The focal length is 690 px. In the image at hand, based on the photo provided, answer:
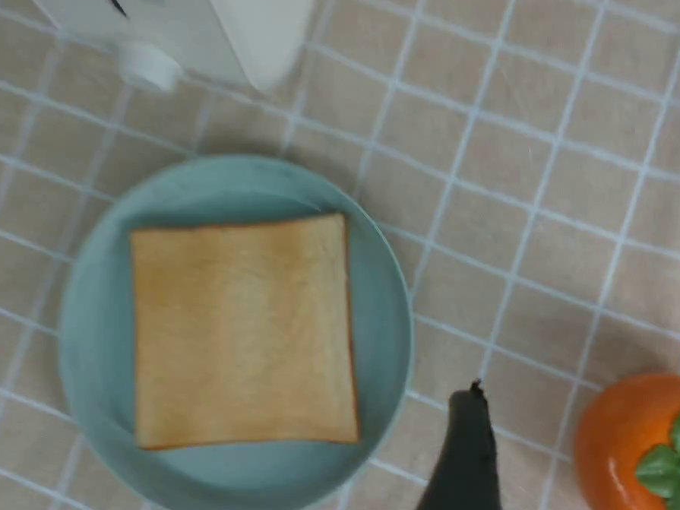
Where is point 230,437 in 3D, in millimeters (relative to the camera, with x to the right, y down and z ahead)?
(-55, 93, 352)

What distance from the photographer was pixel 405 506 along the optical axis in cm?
35.4

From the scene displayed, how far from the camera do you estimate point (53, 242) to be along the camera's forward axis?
40.3 centimetres

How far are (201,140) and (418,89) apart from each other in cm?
12.6

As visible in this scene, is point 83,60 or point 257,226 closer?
point 257,226

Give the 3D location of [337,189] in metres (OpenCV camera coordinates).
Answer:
(-0.001, -0.035, 0.366)

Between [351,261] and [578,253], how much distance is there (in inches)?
4.81

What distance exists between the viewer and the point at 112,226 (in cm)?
38.1

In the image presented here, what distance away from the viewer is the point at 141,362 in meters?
0.367

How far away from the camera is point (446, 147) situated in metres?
0.382

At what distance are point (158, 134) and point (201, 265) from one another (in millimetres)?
88

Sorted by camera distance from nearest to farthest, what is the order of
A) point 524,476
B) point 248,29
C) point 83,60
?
point 248,29
point 524,476
point 83,60

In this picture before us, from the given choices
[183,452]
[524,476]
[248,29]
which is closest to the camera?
[248,29]

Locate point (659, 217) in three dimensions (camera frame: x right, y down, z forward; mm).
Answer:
(170, -20, 360)

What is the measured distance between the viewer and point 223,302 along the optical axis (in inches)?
14.38

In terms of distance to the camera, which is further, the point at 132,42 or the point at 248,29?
the point at 132,42

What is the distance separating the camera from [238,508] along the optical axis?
35.1 centimetres

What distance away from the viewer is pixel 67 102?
415 millimetres

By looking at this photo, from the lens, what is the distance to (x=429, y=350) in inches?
14.23

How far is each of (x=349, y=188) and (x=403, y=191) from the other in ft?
0.097

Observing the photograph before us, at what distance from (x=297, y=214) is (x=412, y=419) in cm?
12.7

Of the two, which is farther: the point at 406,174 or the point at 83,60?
the point at 83,60

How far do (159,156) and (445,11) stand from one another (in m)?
0.182
